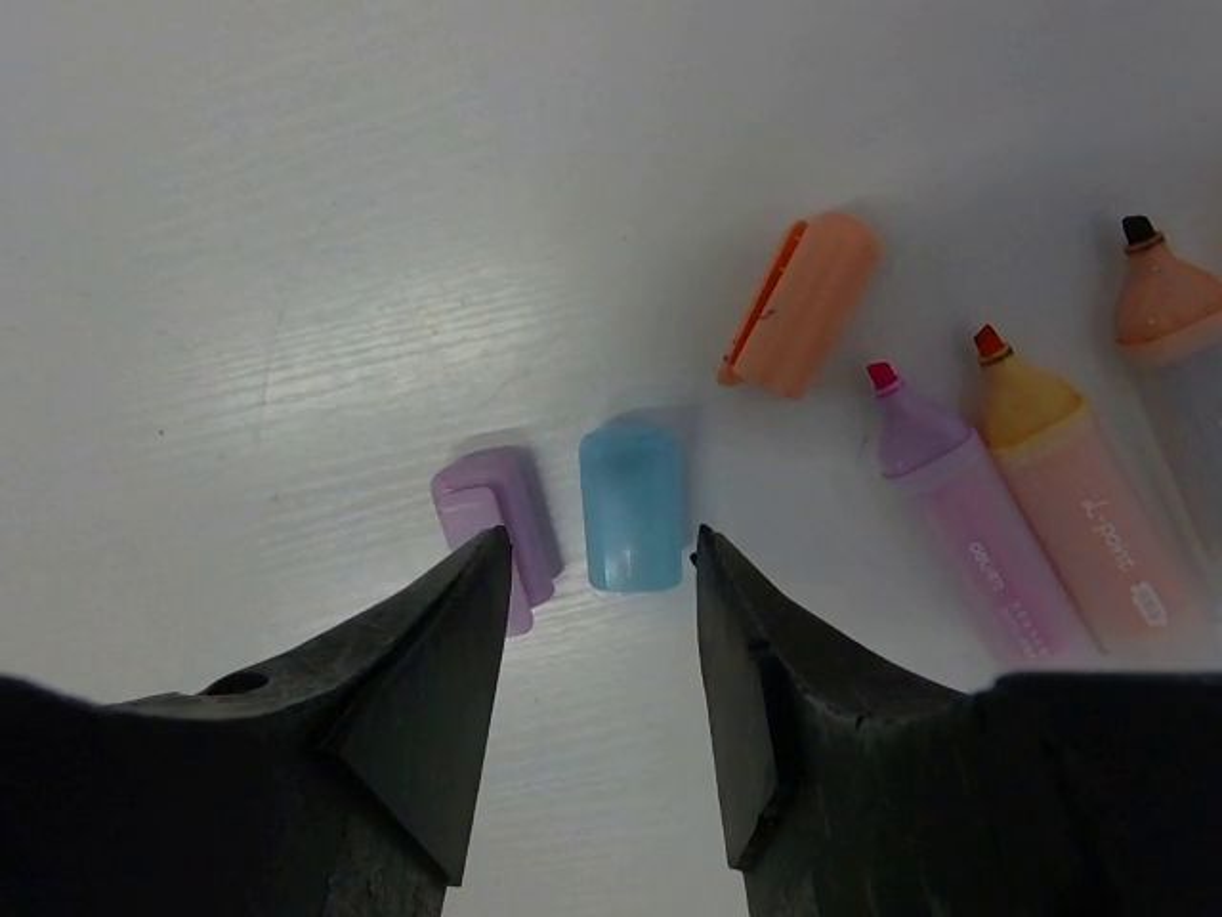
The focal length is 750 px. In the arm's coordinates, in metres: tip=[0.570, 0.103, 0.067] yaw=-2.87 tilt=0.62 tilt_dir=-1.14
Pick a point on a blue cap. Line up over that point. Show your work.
Blue cap: pixel (631, 459)
Where the gripper would land: (620, 498)
Offset right in the image ~ 0.003 m
Offset up in the image ~ 0.010 m
Image right, in the arm's axes = (cos(yaw), sin(yaw)) = (cos(-2.87), sin(-2.87)) = (-0.963, -0.268)
Image up, in the arm's axes = (-sin(yaw), cos(yaw)) = (0.268, -0.963)
Move = offset right * image right + offset up * image up = 0.003 * (-0.963, -0.268) + 0.010 * (0.268, -0.963) = (0.000, -0.010) m
New position = tip + move = (0.570, 0.103) + (0.000, -0.010) = (0.570, 0.093) m
Length of the move = sqrt(0.000**2 + (-0.010)**2) = 0.010 m
Already lined up (within 0.02 m)? 0.010 < 0.02, so yes
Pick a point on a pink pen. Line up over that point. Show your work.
Pink pen: pixel (930, 453)
Where the gripper would land: (620, 498)
Offset right in the image ~ 0.072 m
Offset up in the image ~ 0.011 m
Image right, in the arm's axes = (cos(yaw), sin(yaw)) = (cos(-2.87), sin(-2.87)) = (-0.963, -0.268)
Image up, in the arm's axes = (-sin(yaw), cos(yaw)) = (0.268, -0.963)
Move = offset right * image right + offset up * image up = 0.072 * (-0.963, -0.268) + 0.011 * (0.268, -0.963) = (-0.066, -0.030) m
New position = tip + move = (0.570, 0.103) + (-0.066, -0.030) = (0.504, 0.073) m
Length of the move = sqrt((-0.066)**2 + (-0.030)**2) = 0.072 m
Already lined up (within 0.02 m)? 0.072 >= 0.02, so no
